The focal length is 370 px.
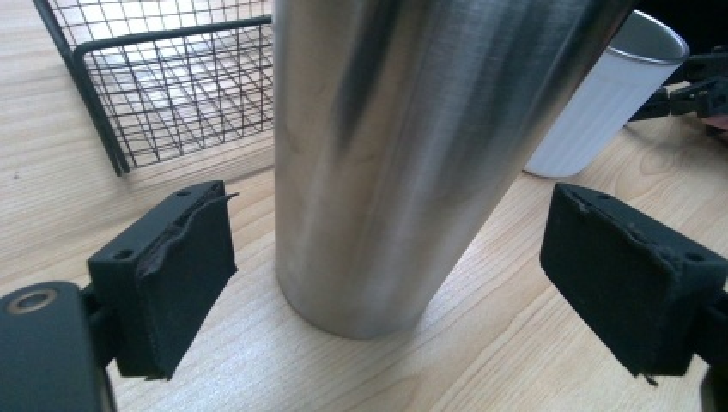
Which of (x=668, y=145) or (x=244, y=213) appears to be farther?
(x=668, y=145)

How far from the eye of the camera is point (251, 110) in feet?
0.901

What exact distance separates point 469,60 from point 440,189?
3.7 cm

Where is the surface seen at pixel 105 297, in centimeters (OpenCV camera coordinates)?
(-4.5, 1.6, 6.4)

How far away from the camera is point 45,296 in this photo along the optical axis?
61 mm

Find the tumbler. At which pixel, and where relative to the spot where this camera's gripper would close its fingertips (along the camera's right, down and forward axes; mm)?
(404,155), offset (5, -8, -15)

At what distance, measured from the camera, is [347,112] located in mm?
88

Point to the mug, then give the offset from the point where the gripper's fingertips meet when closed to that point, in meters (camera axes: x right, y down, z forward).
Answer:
(601,98), offset (0.139, -0.061, 0.117)

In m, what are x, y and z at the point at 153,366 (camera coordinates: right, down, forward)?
(-0.039, 0.029, 0.068)

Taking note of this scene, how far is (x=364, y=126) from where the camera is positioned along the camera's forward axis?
8.9 centimetres

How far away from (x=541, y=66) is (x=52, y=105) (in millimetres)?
300

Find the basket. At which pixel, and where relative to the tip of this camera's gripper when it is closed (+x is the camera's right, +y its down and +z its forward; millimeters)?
(155,95), offset (-156, -76, 160)

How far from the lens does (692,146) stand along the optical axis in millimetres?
345

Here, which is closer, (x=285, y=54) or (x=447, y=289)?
(x=285, y=54)

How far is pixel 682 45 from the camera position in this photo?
22.4cm

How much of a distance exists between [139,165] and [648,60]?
0.298m

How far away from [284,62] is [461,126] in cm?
4.7

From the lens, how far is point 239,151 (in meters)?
0.247

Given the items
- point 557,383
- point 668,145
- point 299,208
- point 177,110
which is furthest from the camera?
point 668,145

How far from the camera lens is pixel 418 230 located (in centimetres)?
11.4
